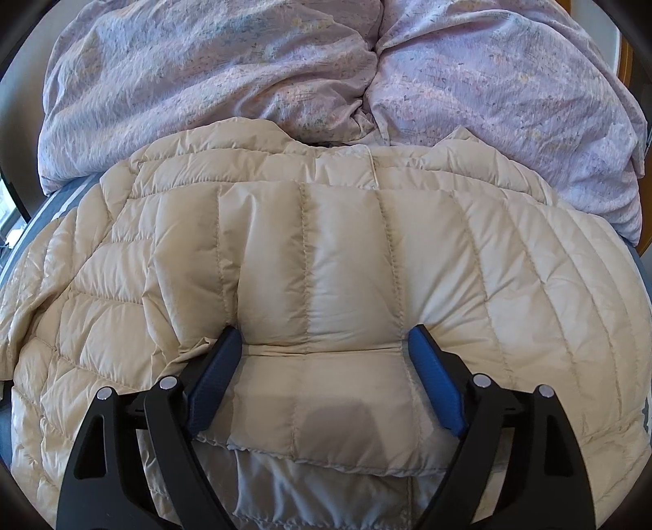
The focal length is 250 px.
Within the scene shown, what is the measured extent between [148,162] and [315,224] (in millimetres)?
176

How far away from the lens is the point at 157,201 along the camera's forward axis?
14.2 centimetres

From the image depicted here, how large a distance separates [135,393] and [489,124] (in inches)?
12.76

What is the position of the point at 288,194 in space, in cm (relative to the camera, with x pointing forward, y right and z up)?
(12.5, -1.9, 3.6)

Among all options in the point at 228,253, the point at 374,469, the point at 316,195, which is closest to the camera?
the point at 374,469

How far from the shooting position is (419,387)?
88 mm

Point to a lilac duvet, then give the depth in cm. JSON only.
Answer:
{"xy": [326, 81], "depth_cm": 20.2}

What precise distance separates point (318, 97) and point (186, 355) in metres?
0.237

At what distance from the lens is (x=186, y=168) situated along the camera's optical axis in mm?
155

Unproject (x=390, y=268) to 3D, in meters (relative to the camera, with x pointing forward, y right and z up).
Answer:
(0.116, 0.031, -0.001)

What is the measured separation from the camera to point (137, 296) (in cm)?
10.2

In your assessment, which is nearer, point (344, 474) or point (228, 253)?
point (344, 474)

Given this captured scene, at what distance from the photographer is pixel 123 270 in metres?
0.112

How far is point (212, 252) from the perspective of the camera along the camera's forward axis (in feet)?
0.343

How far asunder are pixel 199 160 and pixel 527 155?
31.7cm

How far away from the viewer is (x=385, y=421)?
0.077m

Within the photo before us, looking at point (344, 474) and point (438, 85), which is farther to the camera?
point (438, 85)

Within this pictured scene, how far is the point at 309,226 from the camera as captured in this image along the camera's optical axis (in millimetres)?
119
